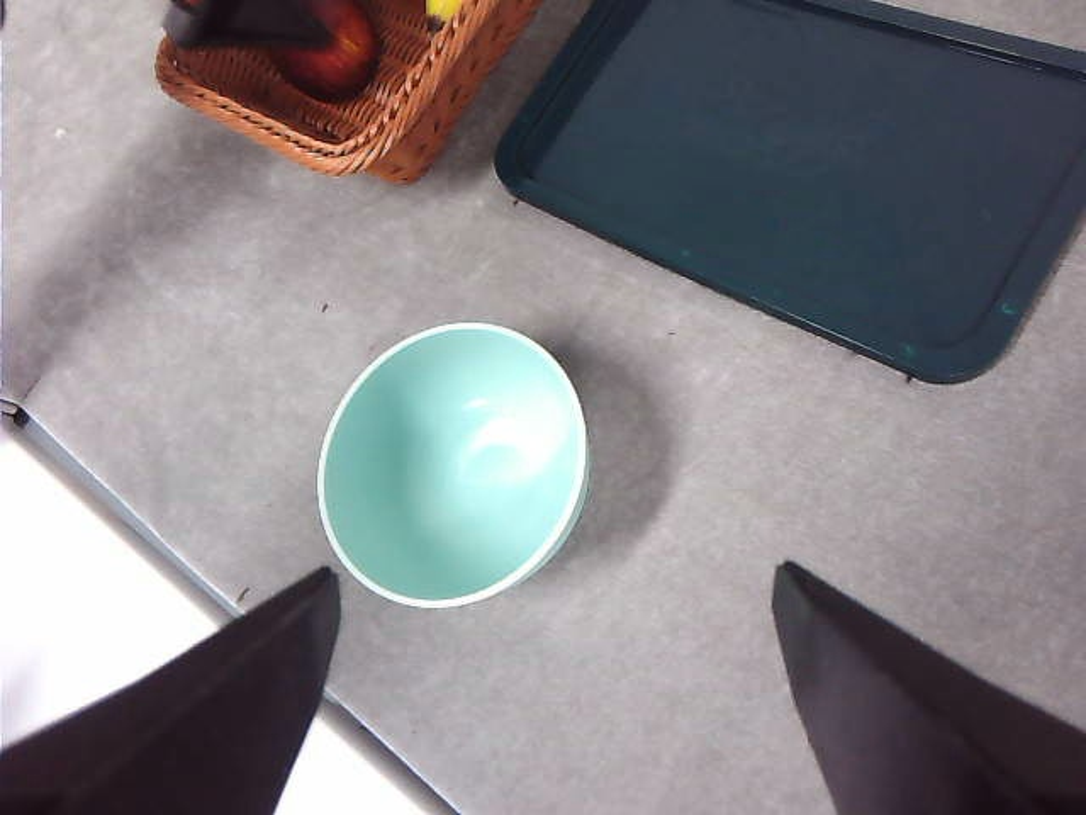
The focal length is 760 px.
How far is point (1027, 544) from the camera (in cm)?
28.9
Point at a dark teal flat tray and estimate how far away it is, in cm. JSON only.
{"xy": [813, 172], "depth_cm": 36.0}
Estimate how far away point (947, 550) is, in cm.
29.6
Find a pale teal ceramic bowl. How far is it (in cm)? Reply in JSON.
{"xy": [455, 462], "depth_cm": 36.4}
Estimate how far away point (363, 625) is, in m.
0.362
